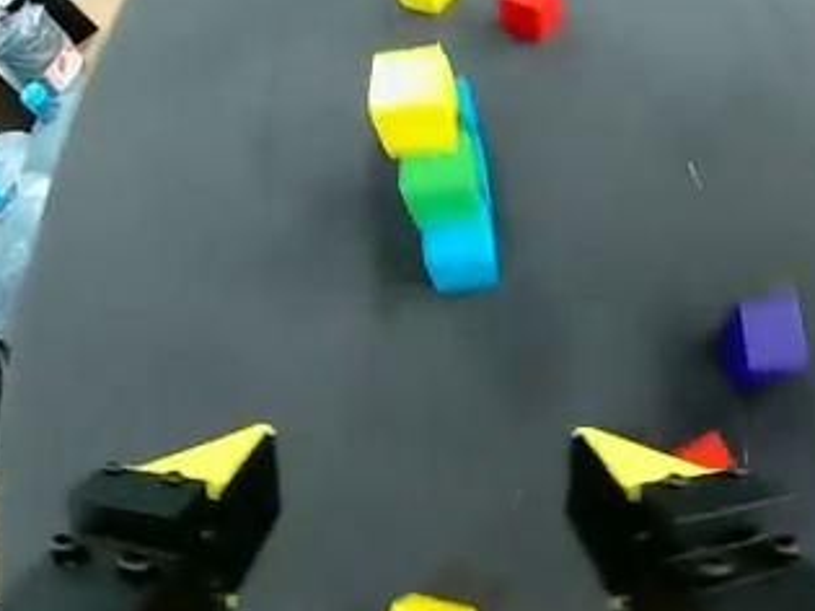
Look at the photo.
1. Should the operator aim the camera further right or left to frame the purple cube located at (767,348) in the middle?
right
2. If the blue cube located at (461,252) rolls and bumps the purple cube located at (767,348), does the purple cube located at (767,348) get pushed right or left as the camera sees it?
right
